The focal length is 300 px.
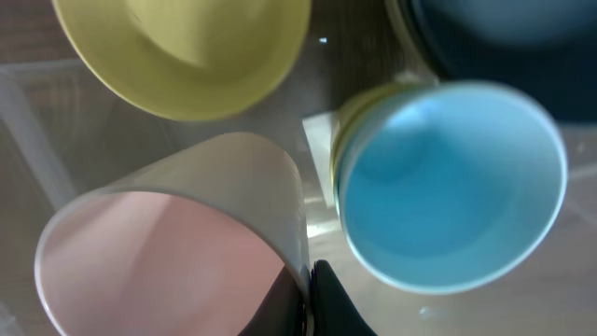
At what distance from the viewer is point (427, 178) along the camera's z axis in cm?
17.2

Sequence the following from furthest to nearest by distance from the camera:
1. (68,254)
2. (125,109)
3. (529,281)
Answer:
(529,281) → (125,109) → (68,254)

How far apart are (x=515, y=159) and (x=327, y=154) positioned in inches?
5.19

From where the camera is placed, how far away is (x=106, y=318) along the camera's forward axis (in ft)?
0.346

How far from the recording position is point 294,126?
22.7cm

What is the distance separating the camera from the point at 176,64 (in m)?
0.191

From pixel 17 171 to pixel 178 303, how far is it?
215mm

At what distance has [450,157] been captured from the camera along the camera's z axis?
6.36 inches

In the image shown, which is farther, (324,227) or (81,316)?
(324,227)

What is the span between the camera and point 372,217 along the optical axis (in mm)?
152

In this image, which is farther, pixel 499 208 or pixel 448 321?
pixel 448 321

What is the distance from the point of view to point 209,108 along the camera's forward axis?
164 mm

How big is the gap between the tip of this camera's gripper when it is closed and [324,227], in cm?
16.0

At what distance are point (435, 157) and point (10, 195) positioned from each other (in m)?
0.324

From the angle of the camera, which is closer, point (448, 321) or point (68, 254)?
point (68, 254)

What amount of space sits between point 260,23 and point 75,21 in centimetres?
9.6

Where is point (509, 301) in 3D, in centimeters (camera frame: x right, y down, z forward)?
(19.4, 12.3, 27.7)

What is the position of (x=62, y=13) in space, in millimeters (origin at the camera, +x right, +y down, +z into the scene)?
(-112, -73, 140)

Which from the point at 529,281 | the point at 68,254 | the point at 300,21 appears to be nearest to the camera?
the point at 68,254

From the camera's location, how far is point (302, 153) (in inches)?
9.19

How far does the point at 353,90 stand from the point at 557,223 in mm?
209

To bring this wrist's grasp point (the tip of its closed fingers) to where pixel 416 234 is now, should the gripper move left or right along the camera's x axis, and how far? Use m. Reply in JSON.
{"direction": "right", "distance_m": 0.056}

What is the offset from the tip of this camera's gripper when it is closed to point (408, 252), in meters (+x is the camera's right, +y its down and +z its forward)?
(0.048, 0.003, 0.036)

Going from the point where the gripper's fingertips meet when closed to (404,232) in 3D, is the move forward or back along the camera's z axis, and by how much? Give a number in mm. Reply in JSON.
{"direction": "forward", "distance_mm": 50}

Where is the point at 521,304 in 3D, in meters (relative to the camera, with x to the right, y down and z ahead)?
(0.206, 0.127, 0.279)

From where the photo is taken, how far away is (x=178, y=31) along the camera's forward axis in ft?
0.616

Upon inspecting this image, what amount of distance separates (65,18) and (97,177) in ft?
0.446
